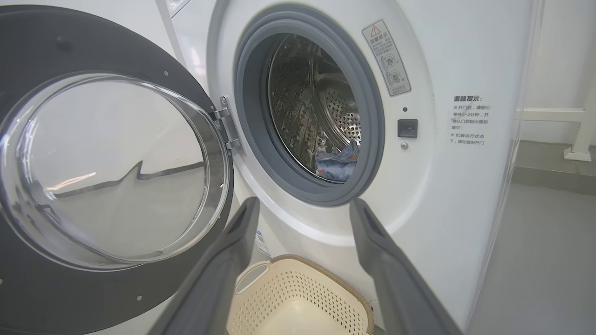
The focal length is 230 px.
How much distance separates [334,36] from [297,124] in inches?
18.65

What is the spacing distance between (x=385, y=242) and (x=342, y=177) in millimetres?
431

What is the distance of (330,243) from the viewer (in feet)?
1.551

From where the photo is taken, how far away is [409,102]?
0.844ft

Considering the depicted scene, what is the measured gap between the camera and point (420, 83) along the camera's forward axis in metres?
0.239

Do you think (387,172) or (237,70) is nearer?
(387,172)

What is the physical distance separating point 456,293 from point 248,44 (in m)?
0.515

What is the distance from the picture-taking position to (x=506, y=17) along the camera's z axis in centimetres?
16.1

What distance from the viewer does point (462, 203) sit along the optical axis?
0.249 m

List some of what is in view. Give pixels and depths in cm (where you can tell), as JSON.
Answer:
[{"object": "white frame leg", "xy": [579, 135]}, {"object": "clothes", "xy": [337, 163], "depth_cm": 51.6}, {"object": "basket", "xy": [301, 262], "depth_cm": 58.2}]

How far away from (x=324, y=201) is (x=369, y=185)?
11.3cm

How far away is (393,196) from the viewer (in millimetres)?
331

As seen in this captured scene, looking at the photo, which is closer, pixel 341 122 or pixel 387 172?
pixel 387 172

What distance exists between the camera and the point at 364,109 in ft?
0.974

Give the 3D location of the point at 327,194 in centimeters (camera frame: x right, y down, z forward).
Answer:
(6.2, 1.8, 43.7)

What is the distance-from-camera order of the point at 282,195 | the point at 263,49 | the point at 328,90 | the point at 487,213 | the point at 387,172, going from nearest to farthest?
the point at 487,213
the point at 387,172
the point at 263,49
the point at 282,195
the point at 328,90

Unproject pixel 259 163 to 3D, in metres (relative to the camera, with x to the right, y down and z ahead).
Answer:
(-0.088, -0.053, 0.564)

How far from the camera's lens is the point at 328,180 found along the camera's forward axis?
0.542m
